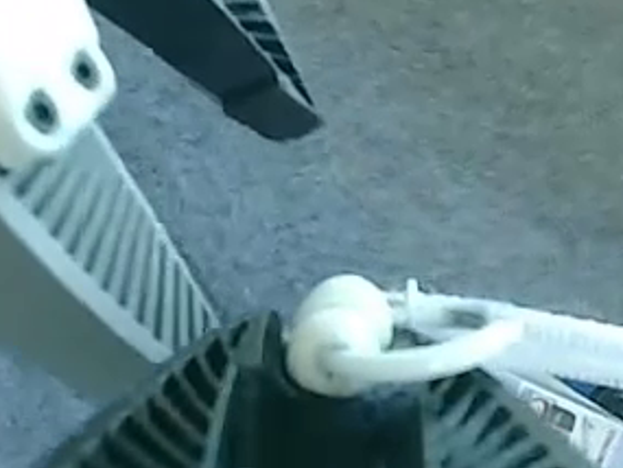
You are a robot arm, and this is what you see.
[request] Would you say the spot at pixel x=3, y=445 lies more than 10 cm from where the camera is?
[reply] yes
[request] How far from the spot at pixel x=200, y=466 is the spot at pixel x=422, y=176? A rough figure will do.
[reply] 31 cm
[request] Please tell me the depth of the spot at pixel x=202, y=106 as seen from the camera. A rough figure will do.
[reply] 41 cm
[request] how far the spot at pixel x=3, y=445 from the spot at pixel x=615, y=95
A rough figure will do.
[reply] 30 cm
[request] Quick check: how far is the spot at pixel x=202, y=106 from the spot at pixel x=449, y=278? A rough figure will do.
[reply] 13 cm
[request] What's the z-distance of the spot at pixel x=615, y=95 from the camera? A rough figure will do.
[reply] 45 cm
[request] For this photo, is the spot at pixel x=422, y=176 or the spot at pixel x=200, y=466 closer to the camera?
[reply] the spot at pixel x=200, y=466
